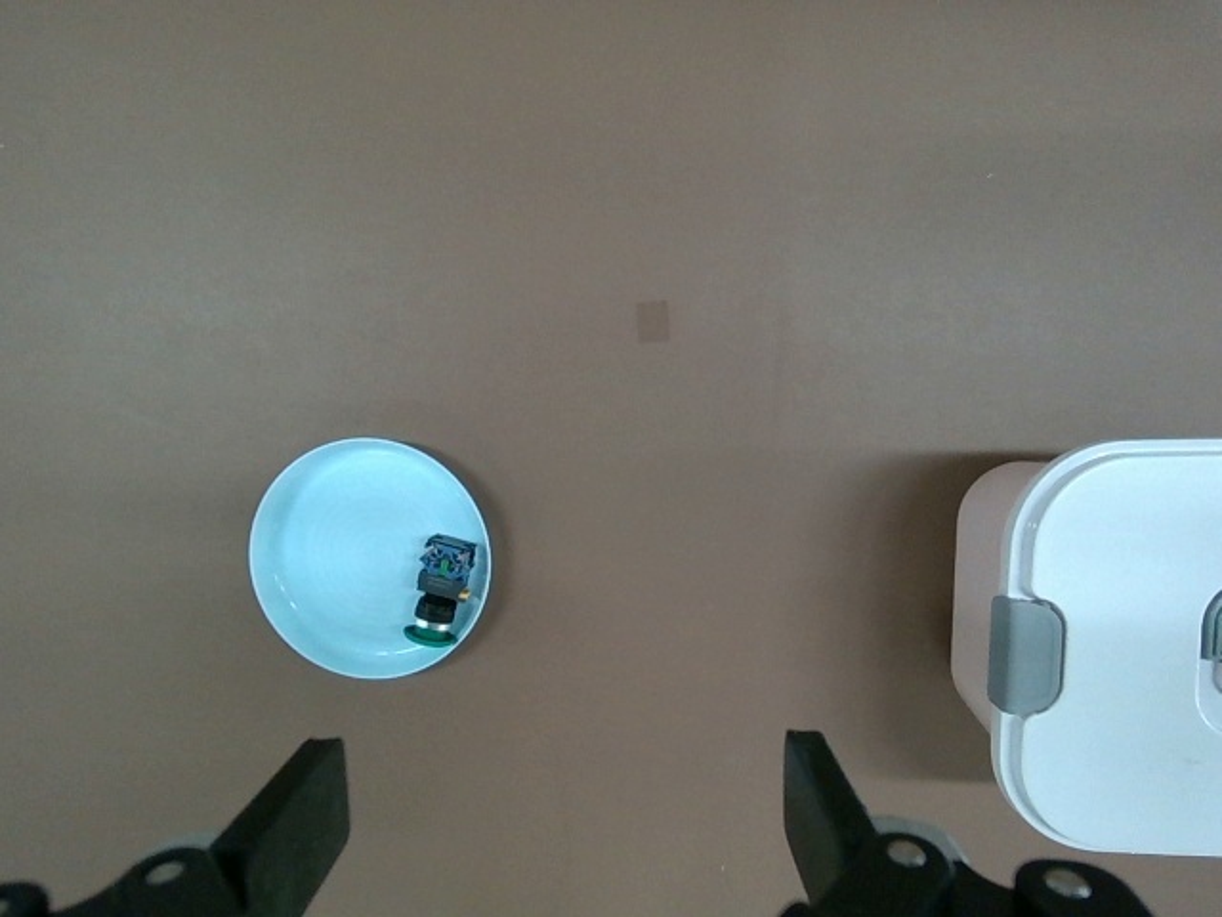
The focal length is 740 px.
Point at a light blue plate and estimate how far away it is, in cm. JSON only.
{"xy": [346, 520], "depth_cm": 56.9}
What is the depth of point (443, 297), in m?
0.55
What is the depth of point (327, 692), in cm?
58.6
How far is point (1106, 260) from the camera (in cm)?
53.0
